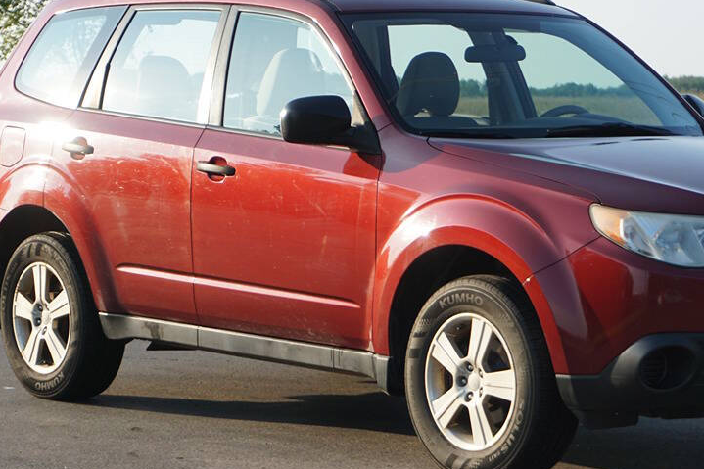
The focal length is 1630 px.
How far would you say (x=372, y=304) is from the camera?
657cm

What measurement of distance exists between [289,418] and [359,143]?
1769 millimetres

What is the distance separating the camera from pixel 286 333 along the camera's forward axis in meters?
6.99

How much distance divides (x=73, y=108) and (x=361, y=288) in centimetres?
218

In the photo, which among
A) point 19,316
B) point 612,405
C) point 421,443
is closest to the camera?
point 612,405

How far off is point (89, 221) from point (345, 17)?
168 cm

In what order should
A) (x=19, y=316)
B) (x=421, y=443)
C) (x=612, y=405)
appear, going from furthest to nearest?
(x=19, y=316), (x=421, y=443), (x=612, y=405)

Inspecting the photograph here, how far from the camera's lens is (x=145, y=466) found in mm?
6701

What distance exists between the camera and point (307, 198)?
674 cm

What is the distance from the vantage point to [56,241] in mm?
8082

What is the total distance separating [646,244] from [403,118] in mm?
1365

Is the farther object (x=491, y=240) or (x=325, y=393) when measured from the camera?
(x=325, y=393)

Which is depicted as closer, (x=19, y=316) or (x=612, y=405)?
(x=612, y=405)

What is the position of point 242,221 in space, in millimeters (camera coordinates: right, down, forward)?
(-468, -54, 7020)

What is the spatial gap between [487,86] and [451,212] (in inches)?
45.8

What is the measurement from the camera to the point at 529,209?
595 cm

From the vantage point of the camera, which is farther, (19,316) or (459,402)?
(19,316)

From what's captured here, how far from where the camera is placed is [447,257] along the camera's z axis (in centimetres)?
643

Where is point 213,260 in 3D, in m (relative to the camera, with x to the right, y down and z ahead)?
(-0.61, 0.12, 7.20)

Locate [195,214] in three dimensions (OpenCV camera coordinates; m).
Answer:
(-0.69, -0.09, 7.23)

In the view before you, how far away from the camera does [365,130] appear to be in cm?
663

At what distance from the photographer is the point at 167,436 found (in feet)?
24.2

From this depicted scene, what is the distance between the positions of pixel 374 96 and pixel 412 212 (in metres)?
0.64
